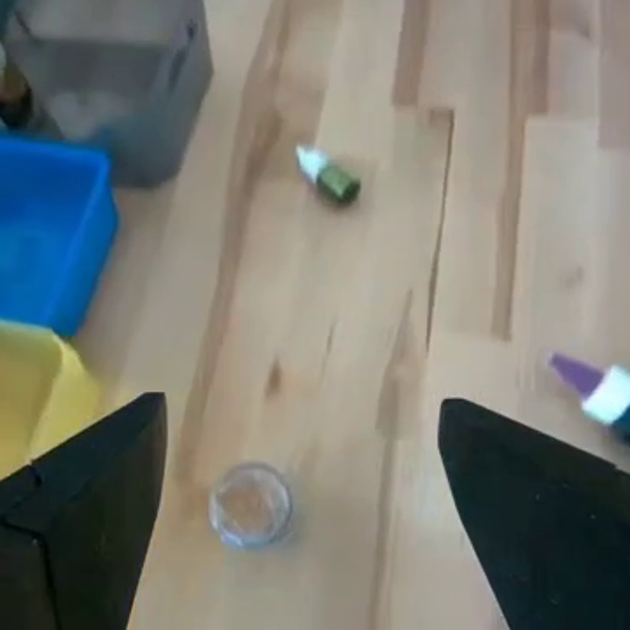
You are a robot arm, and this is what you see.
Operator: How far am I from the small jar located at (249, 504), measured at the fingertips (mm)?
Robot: 161 mm from the fingertips.
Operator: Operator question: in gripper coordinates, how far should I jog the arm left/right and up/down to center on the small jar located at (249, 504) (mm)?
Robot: The gripper should go 12 mm left and 111 mm down.
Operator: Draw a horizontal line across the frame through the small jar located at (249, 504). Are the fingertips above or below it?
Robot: The fingertips appear above the small jar located at (249, 504) in the frame.
